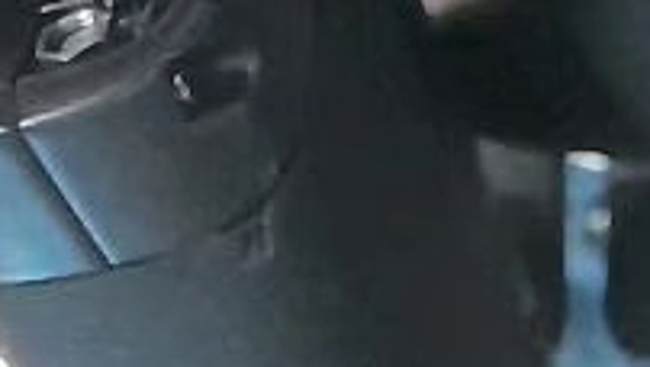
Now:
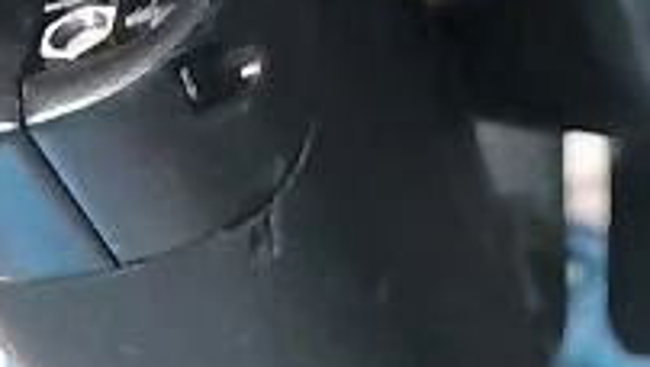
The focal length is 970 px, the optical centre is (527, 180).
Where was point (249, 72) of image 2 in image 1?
on the gripper
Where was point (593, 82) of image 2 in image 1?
on the gripper
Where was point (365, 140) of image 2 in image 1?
on the gripper
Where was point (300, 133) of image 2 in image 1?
on the gripper
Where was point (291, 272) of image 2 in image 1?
on the gripper
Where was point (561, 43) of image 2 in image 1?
on the gripper
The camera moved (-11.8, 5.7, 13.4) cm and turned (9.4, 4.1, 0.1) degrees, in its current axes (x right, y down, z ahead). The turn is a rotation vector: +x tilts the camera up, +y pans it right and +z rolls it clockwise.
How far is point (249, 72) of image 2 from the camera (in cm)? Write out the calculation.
Same point in image 1: it moves with the camera, so can't triangulate
Depth by eye ≈ 5.9 cm
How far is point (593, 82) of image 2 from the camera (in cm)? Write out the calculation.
Same point in image 1: it moves with the camera, so can't triangulate
Depth by eye ≈ 8.3 cm
